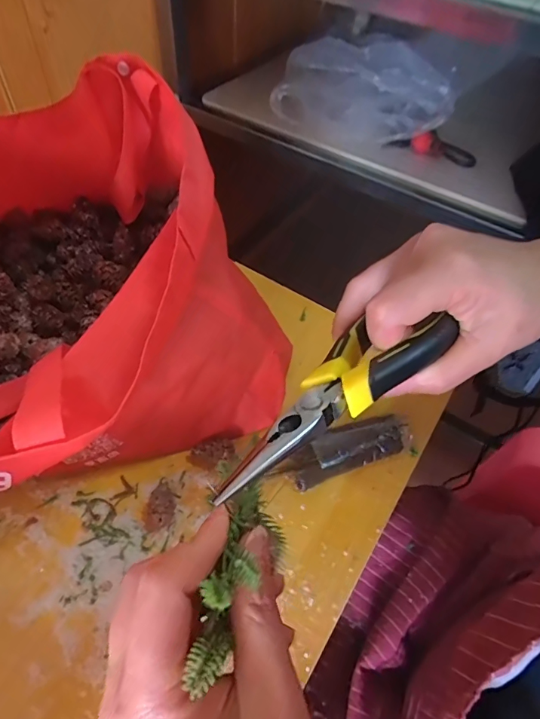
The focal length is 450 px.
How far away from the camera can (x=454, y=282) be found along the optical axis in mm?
194

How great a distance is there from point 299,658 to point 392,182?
0.56 m

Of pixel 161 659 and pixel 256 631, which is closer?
pixel 161 659

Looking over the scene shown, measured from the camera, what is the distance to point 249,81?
0.86 meters

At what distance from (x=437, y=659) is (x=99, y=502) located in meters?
0.29

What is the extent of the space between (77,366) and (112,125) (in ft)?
0.88

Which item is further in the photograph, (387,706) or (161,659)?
(387,706)

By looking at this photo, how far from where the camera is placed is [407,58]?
580 millimetres

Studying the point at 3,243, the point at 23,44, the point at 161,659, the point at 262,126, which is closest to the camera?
the point at 161,659

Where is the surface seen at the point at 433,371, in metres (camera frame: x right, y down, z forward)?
(0.075, 0.005, 0.206)

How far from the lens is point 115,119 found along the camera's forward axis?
423 mm

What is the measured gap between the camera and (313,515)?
377mm

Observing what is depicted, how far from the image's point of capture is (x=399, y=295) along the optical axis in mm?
190

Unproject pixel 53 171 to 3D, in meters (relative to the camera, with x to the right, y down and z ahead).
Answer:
(-0.195, -0.170, 0.405)

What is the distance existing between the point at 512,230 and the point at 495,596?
432mm

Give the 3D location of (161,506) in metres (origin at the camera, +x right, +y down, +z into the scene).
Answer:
(-0.085, 0.115, 0.351)

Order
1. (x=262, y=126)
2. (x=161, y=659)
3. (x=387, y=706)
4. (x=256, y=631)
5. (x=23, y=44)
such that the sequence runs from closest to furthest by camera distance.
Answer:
(x=161, y=659) < (x=256, y=631) < (x=387, y=706) < (x=23, y=44) < (x=262, y=126)

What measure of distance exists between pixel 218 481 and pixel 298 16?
91.1cm

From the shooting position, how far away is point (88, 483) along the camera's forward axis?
0.38m

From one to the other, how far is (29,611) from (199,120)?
2.261 feet

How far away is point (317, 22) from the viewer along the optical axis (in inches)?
33.98

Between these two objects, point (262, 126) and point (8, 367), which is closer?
point (8, 367)

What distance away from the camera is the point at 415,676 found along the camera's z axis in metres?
0.35
